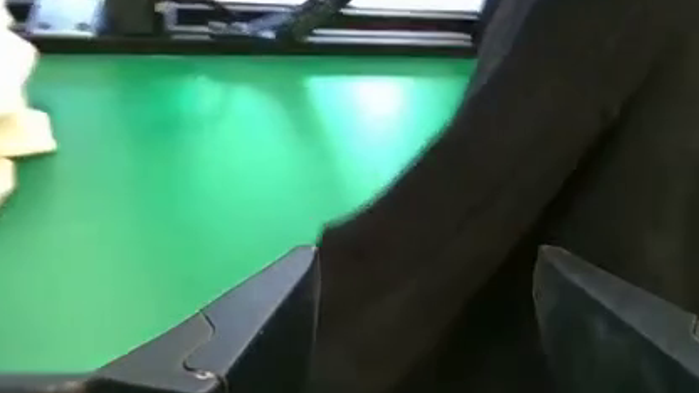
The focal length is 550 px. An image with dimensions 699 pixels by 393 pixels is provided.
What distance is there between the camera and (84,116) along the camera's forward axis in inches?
16.85

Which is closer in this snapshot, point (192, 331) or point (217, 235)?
point (192, 331)

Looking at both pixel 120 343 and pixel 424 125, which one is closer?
pixel 120 343

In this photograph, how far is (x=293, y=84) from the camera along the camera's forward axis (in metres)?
0.50

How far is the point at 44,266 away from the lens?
0.34 metres

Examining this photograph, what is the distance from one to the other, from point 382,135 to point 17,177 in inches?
10.95

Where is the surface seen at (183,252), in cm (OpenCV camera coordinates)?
(-10.9, 3.7, 36.2)

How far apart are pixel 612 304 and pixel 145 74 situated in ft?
1.54

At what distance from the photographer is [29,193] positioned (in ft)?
1.22

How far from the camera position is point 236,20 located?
0.53 m

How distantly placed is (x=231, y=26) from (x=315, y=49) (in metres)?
0.08

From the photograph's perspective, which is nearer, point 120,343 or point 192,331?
point 192,331

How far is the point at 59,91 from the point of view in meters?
0.44

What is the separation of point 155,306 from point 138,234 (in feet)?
0.19

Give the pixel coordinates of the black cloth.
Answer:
(493,207)

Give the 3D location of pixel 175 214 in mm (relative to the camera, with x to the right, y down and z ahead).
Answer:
(-120, 12, 380)

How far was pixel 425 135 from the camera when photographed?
1.587ft

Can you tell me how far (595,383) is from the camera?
80 mm
